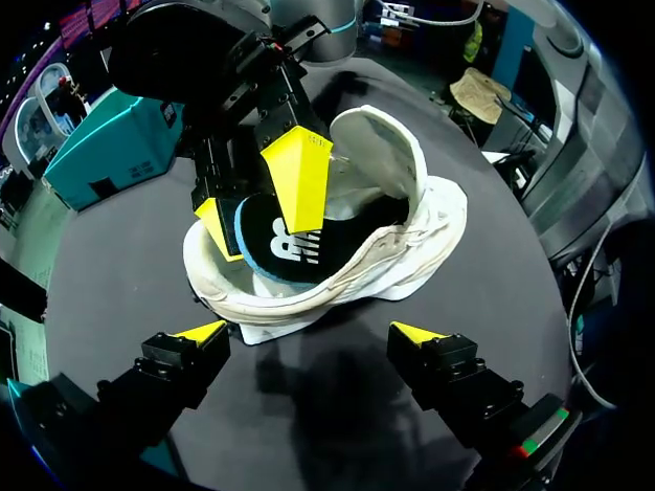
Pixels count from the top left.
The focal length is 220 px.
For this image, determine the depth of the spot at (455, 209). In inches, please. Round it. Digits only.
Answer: 8
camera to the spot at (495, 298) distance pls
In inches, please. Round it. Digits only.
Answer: 8
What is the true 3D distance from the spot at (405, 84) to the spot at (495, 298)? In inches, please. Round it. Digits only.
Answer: 25
